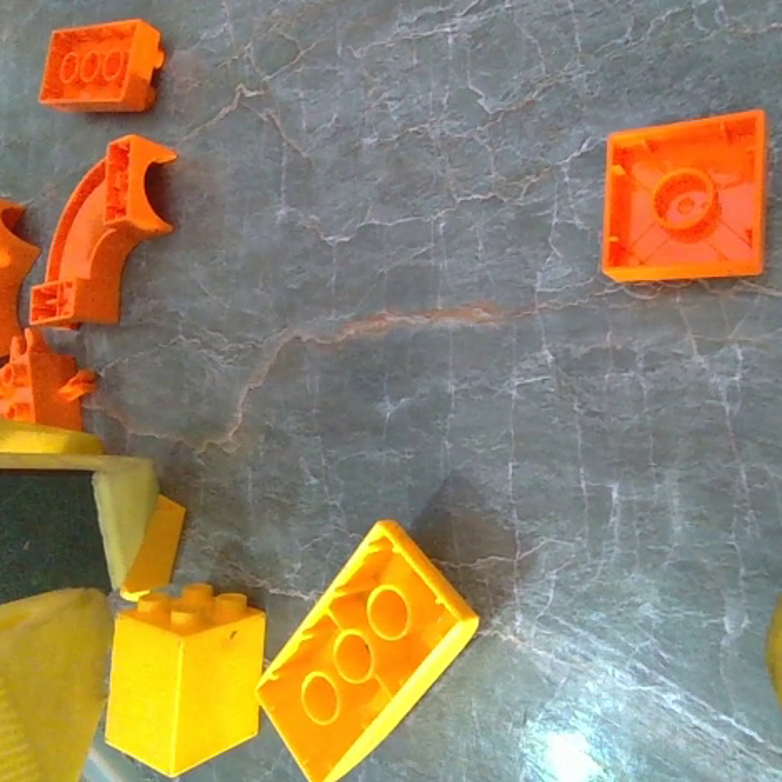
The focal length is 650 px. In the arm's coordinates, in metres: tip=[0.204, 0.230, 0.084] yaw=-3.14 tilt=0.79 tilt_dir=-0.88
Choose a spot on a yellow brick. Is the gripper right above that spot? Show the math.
Yellow brick: pixel (185, 674)
Spot straight below the gripper: (602, 558)
Gap right in the picture ≈ -0.110 m
Gap up in the picture ≈ -0.036 m
Picture right, in the arm's axes = (cos(yaw), sin(yaw)) = (cos(-3.14), sin(-3.14)) = (-1.000, -0.002)
Picture up, in the arm's axes = (-sin(yaw), cos(yaw)) = (0.002, -1.000)
Move = gap right × picture right + gap up × picture up = -0.110 × (-1.000, -0.002) + (-0.036) × (0.002, -1.000) = (0.110, 0.036) m
Goal = tip + move = (0.204, 0.230) + (0.110, 0.036) = (0.314, 0.266) m
Distance to move = √(0.110² + 0.036²) = 0.116 m
Lined up (within 0.02 m)? 0.116 ≥ 0.02, so no
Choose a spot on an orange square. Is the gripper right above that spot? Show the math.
Orange square: pixel (686, 182)
Spot straight below the gripper: (602, 558)
Gap right in the picture ≈ 0.025 m
Gap up in the picture ≈ 0.082 m
Picture right, in the arm's axes = (cos(yaw), sin(yaw)) = (cos(-3.14), sin(-3.14)) = (-1.000, -0.002)
Picture up, in the arm's axes = (-sin(yaw), cos(yaw)) = (0.002, -1.000)
Move = gap right × picture right + gap up × picture up = 0.025 × (-1.000, -0.002) + 0.082 × (0.002, -1.000) = (-0.025, -0.082) m
Goal = tip + move = (0.204, 0.230) + (-0.025, -0.082) = (0.179, 0.148) m
Distance to move = √((-0.025)² + (-0.082)²) = 0.086 m
Lined up (within 0.02 m)? 0.086 ≥ 0.02, so no
